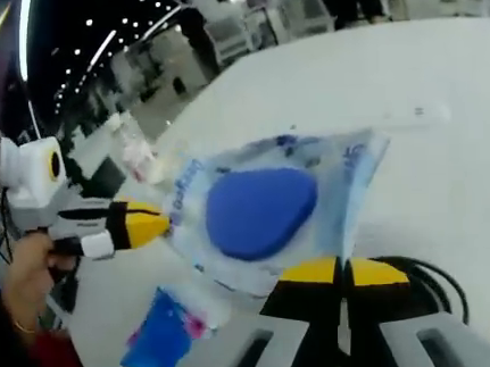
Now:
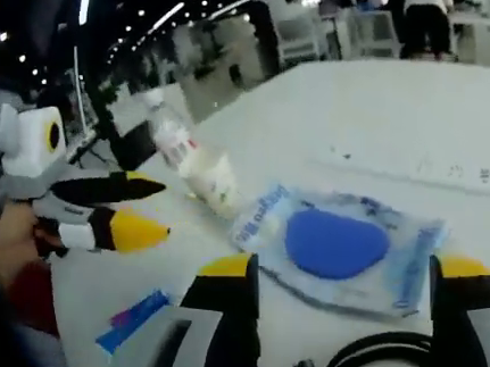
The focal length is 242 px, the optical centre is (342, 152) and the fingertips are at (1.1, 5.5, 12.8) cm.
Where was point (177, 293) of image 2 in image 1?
[176, 290]
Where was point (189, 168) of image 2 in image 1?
[158, 174]
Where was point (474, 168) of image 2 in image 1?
[409, 109]
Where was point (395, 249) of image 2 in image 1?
[323, 190]
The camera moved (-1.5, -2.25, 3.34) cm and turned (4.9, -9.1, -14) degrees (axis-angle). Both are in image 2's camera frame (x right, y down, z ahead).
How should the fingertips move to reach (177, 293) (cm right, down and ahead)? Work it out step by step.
Same point in image 1: (176, 290)
Lens distortion: too large to triangulate
Depth ≈ 18.8 cm
Right of the camera ≈ -18.3 cm
Down from the camera ≈ 15.8 cm
From the fingertips = (right, down, depth) - fingertips = (-18.3, 15.8, 18.8) - (1.1, 5.5, 12.8) = (-19.4, 10.3, 6.0) cm
Between the fingers? no
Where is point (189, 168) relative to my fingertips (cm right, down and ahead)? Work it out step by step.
Same point in image 1: (158, 174)
Lens distortion: too large to triangulate
Depth ≈ 26.5 cm
Right of the camera ≈ -19.6 cm
Down from the camera ≈ 2.1 cm
From the fingertips = (right, down, depth) - fingertips = (-19.6, 2.1, 26.5) - (1.1, 5.5, 12.8) = (-20.7, -3.4, 13.7) cm
Between the fingers? no
